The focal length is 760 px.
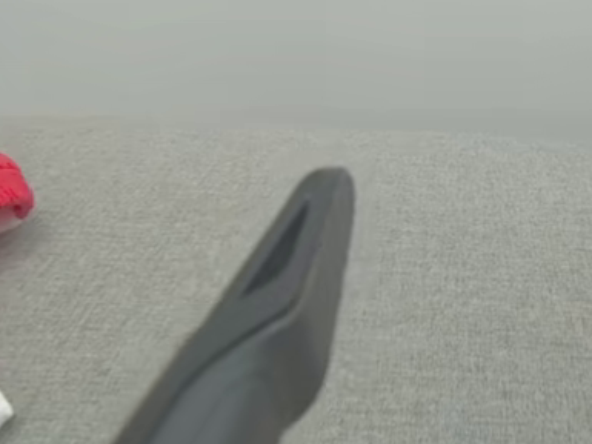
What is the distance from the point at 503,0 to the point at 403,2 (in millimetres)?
90

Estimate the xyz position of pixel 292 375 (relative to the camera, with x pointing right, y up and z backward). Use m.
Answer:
(0.000, -0.016, -0.084)

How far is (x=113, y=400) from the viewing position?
0.880 feet

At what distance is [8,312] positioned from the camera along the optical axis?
1.028 feet

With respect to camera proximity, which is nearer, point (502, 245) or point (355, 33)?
point (502, 245)

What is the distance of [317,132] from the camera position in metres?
0.417

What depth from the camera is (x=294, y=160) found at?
0.391m

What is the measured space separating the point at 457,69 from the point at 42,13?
382 millimetres

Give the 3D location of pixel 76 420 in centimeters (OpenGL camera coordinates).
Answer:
(-6.4, -6.0, -26.5)

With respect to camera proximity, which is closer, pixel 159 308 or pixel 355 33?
pixel 159 308

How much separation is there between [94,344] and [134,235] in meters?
0.067

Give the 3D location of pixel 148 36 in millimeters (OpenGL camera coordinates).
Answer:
(-132, 174, -747)

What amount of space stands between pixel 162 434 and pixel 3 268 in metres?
0.281

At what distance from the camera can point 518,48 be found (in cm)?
65.6

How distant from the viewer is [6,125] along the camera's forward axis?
45.4cm

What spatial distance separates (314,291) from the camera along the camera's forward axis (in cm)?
8.7

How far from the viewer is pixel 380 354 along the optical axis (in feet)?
0.881

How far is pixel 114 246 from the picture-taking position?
13.42 inches

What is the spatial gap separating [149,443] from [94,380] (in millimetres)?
213

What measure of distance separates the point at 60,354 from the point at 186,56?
50.0 centimetres
